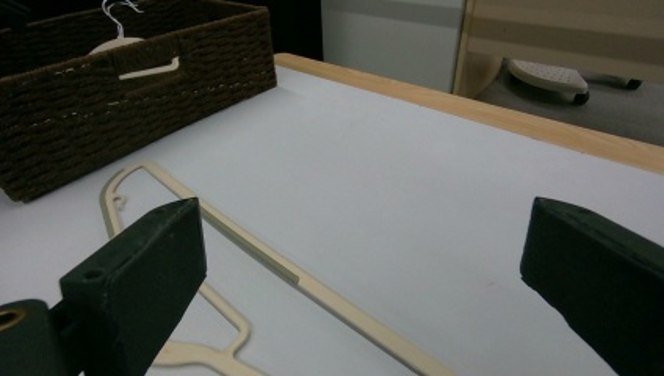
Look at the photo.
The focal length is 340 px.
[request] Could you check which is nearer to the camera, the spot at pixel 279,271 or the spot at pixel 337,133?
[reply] the spot at pixel 279,271
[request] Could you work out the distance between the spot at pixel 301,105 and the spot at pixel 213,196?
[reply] approx. 21.0cm
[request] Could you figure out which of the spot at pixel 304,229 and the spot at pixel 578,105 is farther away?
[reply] the spot at pixel 578,105
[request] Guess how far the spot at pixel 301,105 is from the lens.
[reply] approx. 50.4cm
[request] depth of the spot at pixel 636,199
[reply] approx. 31.1cm
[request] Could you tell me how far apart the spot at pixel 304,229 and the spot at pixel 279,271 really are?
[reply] approx. 4.9cm
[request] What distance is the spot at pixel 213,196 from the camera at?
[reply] approx. 36.1cm
